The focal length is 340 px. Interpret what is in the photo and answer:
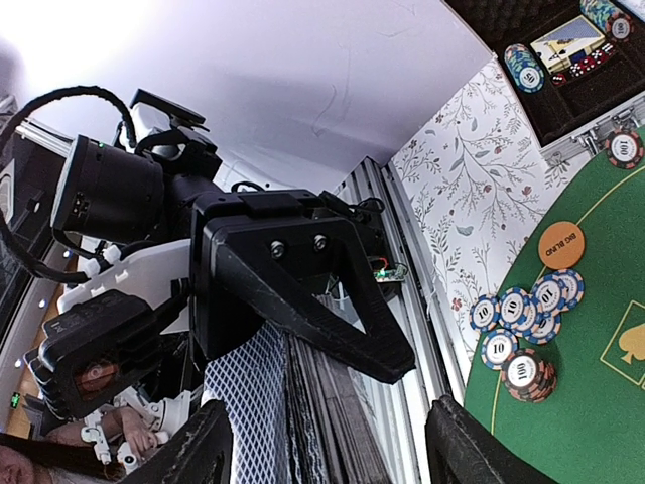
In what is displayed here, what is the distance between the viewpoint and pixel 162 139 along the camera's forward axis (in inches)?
9.40

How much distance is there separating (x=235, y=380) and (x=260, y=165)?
59.3 centimetres

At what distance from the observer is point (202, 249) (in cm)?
12.9

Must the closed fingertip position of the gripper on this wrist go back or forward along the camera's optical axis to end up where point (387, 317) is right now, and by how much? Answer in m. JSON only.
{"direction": "forward", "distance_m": 0.029}

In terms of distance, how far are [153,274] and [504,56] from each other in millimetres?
488

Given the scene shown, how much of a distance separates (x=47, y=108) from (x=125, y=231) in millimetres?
609

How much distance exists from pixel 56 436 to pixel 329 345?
3.302ft

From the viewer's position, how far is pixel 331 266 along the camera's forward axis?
5.77 inches

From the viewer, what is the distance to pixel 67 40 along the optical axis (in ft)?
1.374

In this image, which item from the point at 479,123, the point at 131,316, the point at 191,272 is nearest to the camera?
the point at 131,316

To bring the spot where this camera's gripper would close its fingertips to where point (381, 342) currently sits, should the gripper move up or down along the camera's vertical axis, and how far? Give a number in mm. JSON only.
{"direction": "up", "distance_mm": 18}

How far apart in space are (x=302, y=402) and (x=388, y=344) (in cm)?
3.5

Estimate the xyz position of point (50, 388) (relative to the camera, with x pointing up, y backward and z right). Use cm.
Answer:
(-4.9, -8.1, -9.1)

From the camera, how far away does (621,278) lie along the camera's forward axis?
0.211m

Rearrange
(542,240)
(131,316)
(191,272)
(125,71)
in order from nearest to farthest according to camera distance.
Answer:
1. (131,316)
2. (191,272)
3. (542,240)
4. (125,71)

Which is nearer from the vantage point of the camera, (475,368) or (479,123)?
(475,368)

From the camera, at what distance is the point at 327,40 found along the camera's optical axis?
0.497 metres

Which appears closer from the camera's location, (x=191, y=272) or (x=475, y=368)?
(x=191, y=272)

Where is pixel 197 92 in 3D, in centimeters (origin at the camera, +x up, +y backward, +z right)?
(26.5, -54.8, -22.8)

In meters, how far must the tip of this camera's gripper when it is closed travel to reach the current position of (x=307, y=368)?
0.017

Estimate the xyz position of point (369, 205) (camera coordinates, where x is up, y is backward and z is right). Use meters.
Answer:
(0.058, -0.565, 0.074)

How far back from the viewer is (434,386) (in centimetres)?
33.2

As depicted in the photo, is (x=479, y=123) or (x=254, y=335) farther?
(x=479, y=123)

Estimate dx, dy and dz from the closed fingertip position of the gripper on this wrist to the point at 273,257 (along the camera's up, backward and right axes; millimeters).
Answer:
(46, -35, -21)

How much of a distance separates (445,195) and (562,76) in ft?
0.732

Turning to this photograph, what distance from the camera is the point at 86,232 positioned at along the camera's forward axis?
158 mm

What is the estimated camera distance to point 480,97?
450 millimetres
